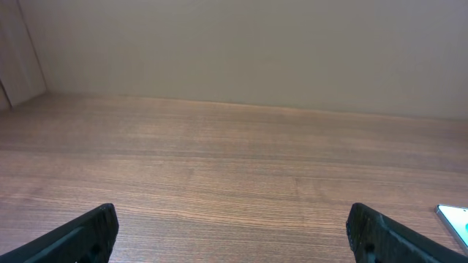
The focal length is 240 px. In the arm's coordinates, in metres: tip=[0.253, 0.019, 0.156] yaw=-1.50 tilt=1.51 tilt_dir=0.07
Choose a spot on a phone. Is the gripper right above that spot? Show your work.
Phone: at (452, 215)
Spot straight below the gripper: below the image
Error right in the image ≈ 0.313 m
Error up in the image ≈ 0.163 m
Image right, in the arm's axes = (cos(yaw), sin(yaw)) = (cos(-1.50), sin(-1.50)) = (0.071, -0.997)
Image up, in the arm's axes = (-sin(yaw), cos(yaw)) = (0.997, 0.071)
Move = error right × image right + error up × image up = 0.313 × (0.071, -0.997) + 0.163 × (0.997, 0.071) = (0.185, -0.300) m
Goal = tip + move = (0.253, 0.019) + (0.185, -0.300) = (0.438, -0.281) m
Distance to move = √(0.185² + (-0.300)²) = 0.352 m
Lined up (within 0.02 m)? 0.352 ≥ 0.02, so no
